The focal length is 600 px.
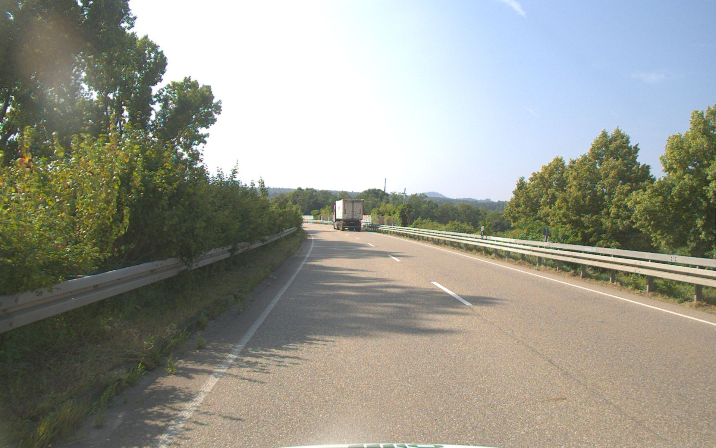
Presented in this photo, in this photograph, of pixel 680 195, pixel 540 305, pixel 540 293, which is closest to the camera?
pixel 540 305

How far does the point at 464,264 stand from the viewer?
2185 centimetres

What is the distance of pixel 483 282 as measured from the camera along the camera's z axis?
50.7 feet

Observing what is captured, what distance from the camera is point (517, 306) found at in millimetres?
11088

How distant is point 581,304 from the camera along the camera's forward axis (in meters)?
11.7

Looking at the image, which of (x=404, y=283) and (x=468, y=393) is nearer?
(x=468, y=393)

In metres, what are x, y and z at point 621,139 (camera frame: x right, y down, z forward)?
(19.01, -5.65, 44.39)

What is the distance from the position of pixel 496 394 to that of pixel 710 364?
297 centimetres

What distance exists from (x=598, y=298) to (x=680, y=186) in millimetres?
19045

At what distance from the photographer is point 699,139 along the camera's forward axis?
28.9 metres

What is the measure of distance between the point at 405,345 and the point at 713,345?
400 cm

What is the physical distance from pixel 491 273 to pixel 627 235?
2755cm

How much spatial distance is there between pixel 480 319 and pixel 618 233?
35781 millimetres

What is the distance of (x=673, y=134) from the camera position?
30809 millimetres

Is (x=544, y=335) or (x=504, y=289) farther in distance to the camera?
(x=504, y=289)

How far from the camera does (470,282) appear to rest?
15.5 m

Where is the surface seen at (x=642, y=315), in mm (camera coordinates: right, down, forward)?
(4779, 1545, 10312)

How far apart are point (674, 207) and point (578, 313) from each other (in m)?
22.3

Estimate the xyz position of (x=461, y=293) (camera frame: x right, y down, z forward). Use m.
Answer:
(2.08, 1.49, 12.87)

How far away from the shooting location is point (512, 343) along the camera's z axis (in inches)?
297

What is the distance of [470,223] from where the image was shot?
202 ft

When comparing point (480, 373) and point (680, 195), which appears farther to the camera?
point (680, 195)

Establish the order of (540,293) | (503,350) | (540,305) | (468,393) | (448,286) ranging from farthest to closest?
(448,286) > (540,293) > (540,305) > (503,350) > (468,393)
